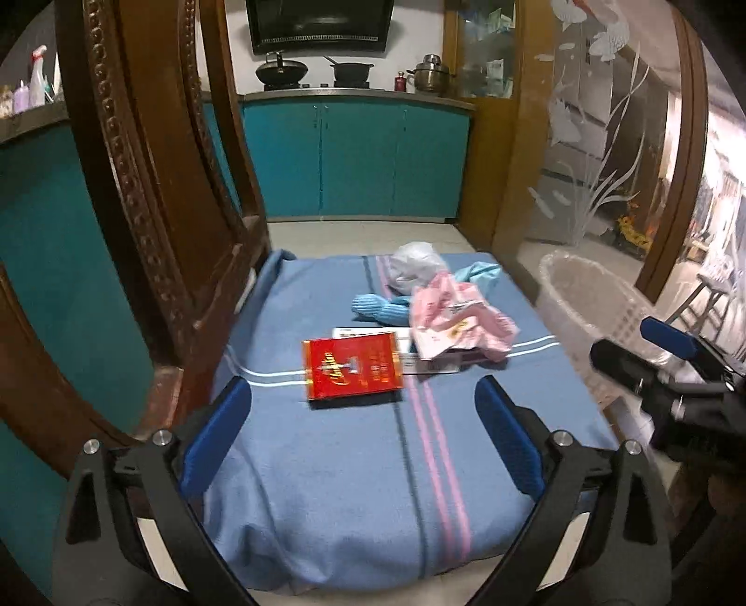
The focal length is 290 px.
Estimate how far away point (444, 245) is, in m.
1.498
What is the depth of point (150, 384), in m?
0.149
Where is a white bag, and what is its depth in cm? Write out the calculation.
Position in the image: (415, 264)
Edge pixels: (389, 282), (435, 251)
Size in the image = √((435 - 389)² + (282 - 251)²) = 55 px
Physical size ≈ 7.5 cm
Distance from the camera = focal length × physical size / size in the image = 290 × 7.5 / 55 = 39.5 cm
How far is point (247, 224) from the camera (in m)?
0.349
